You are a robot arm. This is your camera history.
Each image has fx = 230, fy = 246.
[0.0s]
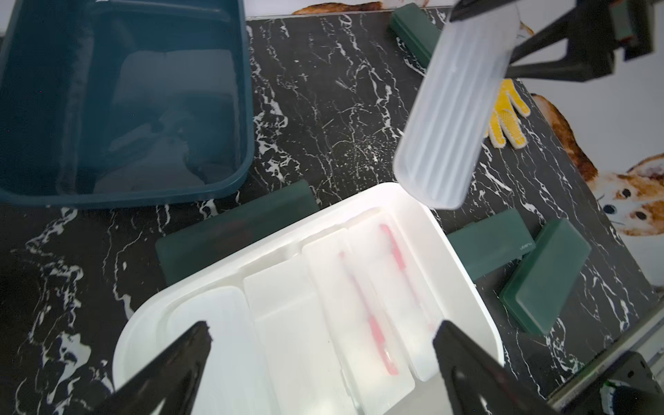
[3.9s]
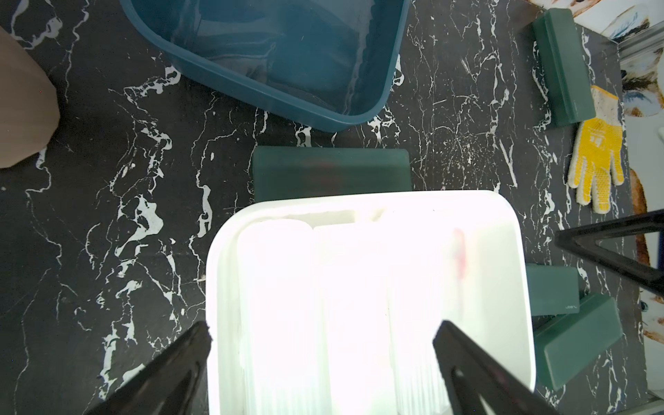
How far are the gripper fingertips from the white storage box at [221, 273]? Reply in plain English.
Roughly 12.6 centimeters.

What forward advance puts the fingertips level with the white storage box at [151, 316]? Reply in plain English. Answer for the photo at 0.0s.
About 8.0 centimeters, forward only.

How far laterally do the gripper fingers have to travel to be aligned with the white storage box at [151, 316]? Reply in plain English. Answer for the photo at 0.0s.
Roughly 15.6 centimeters left for the white storage box at [151, 316].

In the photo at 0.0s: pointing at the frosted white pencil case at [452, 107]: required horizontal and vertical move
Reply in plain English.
About 10.5 centimeters right and 6.7 centimeters up.

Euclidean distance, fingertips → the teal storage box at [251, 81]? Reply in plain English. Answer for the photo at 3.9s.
The fingertips are 19.6 centimeters from the teal storage box at [251, 81].

